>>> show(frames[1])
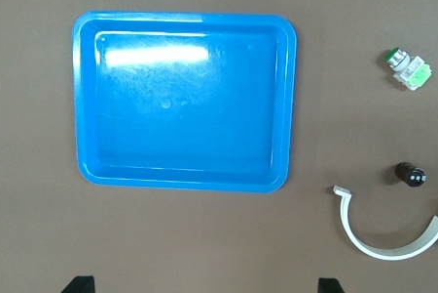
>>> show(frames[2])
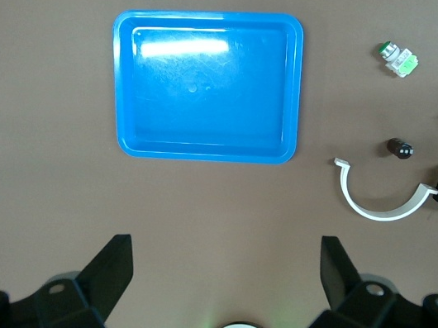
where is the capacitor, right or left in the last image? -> right
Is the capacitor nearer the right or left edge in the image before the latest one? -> right
